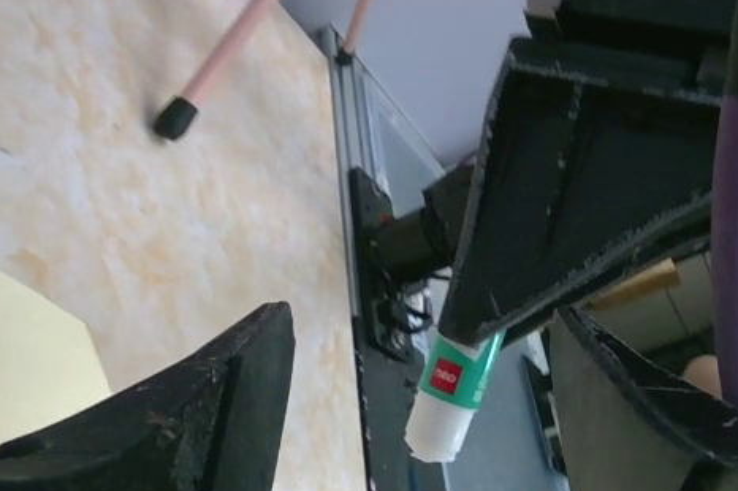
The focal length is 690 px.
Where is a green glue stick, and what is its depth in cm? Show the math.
Location: (453, 377)
Opposite edges: (424, 459), (467, 347)
Size in pixels = sqrt((467 - 424)^2 + (459 - 347)^2) = 120 px
Physical size: about 3.6 cm
Depth = focal length * physical size / size in pixels = 690 * 3.6 / 120 = 20.7 cm
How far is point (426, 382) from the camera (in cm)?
20.6
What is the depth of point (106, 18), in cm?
42.8
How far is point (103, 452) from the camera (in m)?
0.071
